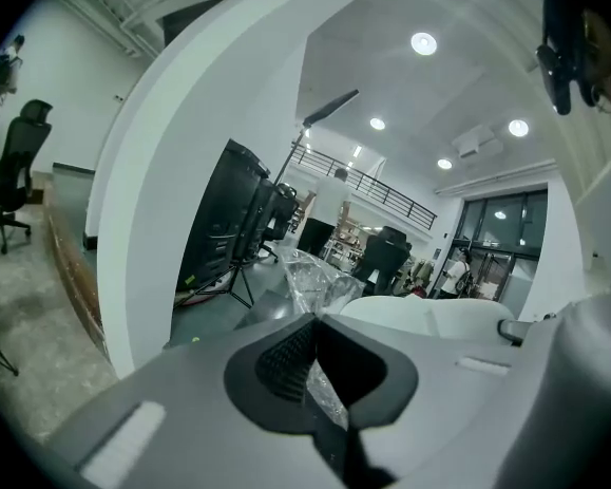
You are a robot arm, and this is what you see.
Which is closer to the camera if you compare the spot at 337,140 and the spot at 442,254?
spot at 442,254
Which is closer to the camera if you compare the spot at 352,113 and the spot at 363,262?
spot at 363,262
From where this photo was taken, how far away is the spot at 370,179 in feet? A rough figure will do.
19
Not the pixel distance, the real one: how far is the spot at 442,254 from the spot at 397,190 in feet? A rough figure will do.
10
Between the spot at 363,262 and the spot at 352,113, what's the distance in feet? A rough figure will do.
18
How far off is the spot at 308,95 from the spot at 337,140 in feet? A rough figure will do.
7
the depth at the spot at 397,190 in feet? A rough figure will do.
19
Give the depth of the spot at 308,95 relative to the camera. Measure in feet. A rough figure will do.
15
